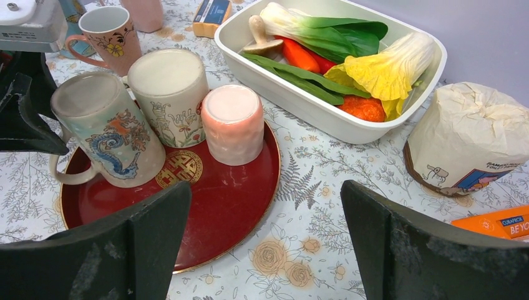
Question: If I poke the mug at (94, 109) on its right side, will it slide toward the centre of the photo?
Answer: No.

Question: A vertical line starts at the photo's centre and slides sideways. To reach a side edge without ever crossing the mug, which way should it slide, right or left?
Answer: Right.

